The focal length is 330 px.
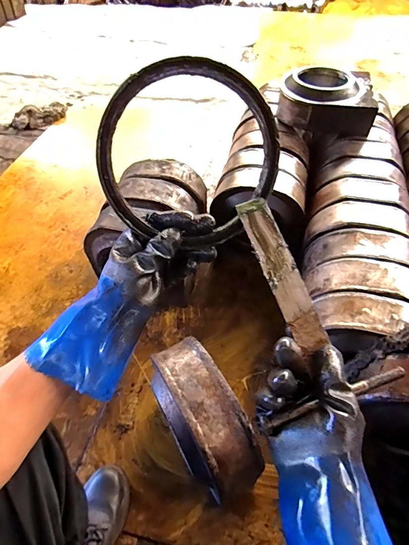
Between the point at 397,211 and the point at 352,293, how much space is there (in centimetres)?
31.0

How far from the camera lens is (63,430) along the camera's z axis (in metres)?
0.833

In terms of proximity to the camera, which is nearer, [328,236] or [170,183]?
[328,236]

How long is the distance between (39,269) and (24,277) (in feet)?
0.183

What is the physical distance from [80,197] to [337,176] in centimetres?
101.2

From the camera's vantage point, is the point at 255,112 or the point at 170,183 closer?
the point at 255,112

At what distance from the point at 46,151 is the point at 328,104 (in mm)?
1421

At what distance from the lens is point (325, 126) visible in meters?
1.107

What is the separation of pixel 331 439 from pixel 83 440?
2.361 ft

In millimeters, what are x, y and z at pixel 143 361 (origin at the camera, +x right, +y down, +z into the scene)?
(-172, 252, 938)

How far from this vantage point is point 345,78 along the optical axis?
111.5 cm

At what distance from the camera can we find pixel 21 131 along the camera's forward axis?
70.31 inches

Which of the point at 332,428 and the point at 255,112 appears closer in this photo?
the point at 332,428

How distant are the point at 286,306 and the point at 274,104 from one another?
1.125 metres

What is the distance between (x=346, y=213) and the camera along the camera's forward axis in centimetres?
86.4

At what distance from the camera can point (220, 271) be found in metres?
1.129

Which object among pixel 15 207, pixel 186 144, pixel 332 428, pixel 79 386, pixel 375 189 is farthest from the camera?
pixel 186 144

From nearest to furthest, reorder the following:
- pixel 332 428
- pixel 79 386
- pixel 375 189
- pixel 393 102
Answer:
pixel 332 428 < pixel 79 386 < pixel 375 189 < pixel 393 102

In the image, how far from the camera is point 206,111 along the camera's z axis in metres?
1.833

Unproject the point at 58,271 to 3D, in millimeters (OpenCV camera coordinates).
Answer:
(-506, -4, 1154)

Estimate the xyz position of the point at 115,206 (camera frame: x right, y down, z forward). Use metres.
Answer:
(-0.101, -0.075, 0.377)

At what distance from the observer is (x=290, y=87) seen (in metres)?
1.130

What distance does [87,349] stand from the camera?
35.1 centimetres
